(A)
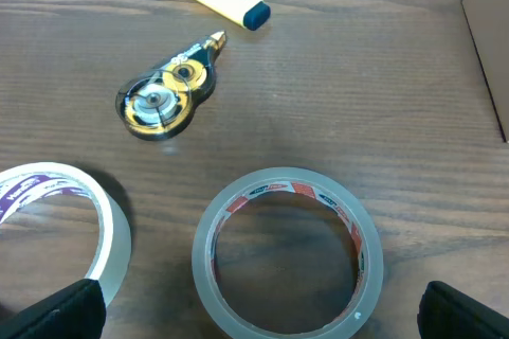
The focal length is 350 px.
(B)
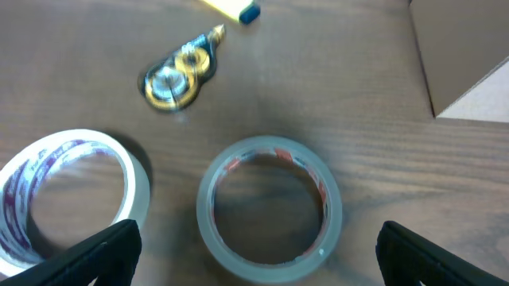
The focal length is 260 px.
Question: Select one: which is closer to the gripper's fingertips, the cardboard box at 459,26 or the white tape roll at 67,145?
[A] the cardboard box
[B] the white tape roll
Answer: [B]

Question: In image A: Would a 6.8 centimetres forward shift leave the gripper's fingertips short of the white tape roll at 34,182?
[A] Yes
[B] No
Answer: [A]

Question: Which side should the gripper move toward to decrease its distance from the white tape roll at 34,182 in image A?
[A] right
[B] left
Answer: [B]

